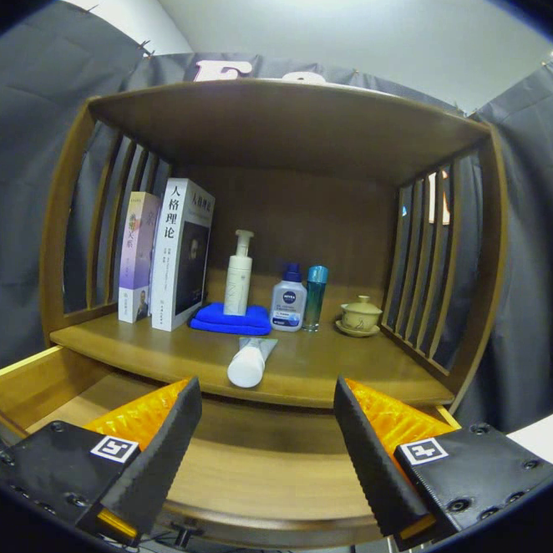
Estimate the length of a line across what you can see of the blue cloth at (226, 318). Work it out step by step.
Physical size ≈ 12.6 cm
Endpoints: (193, 316), (269, 321)
Size in the image = √((269 − 193)² + (321 − 316)²) = 76 px
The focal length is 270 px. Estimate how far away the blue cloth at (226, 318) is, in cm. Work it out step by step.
Distance from the camera = focal length × physical size ÷ size in the image = 270 × 12.6 ÷ 76 = 44.8 cm
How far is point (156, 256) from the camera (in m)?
0.389
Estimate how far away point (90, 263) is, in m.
0.363
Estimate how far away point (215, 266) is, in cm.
59.1
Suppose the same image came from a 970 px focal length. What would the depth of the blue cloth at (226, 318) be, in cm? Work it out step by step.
Distance from the camera = focal length × physical size ÷ size in the image = 970 × 12.6 ÷ 76 = 160.8 cm
